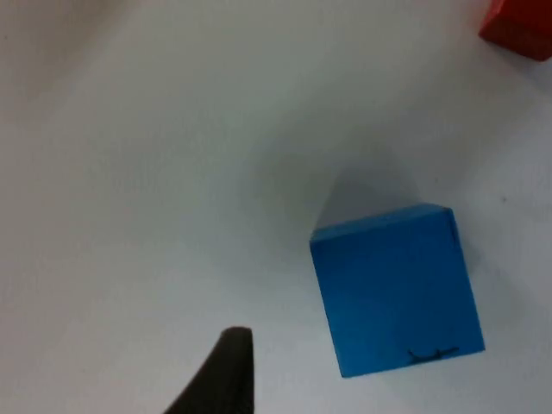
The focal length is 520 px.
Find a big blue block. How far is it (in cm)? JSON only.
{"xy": [396, 289], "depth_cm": 17.9}
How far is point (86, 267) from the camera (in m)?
0.24
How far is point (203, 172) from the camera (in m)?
0.23
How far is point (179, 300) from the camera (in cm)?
23.7
